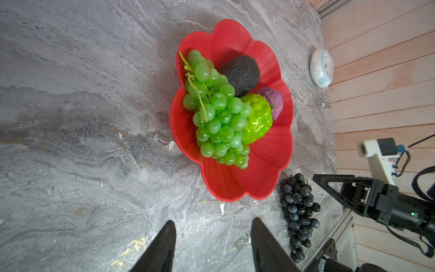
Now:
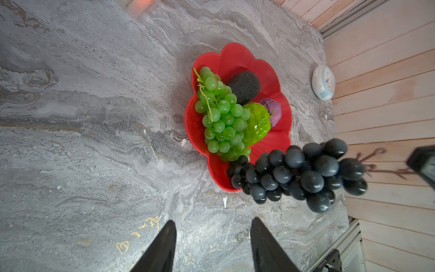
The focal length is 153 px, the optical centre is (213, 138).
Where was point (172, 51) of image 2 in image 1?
[151, 30]
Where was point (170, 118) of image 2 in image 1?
[153, 117]
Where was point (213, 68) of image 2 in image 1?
[204, 53]
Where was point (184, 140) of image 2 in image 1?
[172, 142]
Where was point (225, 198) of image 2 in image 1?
[222, 204]
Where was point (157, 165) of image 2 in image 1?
[139, 176]
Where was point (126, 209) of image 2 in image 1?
[102, 235]
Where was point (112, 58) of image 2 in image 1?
[66, 39]
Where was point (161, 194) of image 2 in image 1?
[147, 210]
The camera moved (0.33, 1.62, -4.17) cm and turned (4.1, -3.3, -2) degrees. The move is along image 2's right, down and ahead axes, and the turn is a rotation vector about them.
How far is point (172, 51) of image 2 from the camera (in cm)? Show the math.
In image 1: (151, 30)
Lens distortion: small, but non-square pixels can throw off triangulation
Depth ≈ 26.1 cm
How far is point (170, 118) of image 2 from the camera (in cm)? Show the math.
In image 1: (153, 117)
Lens distortion: small
Corrected for the turn = (153, 117) rotated by (-4.1, 3.3, 2) degrees = (164, 127)
Parallax in y = 127 − 118 = 9 px, too small to triangulate
Depth ≈ 24.8 cm
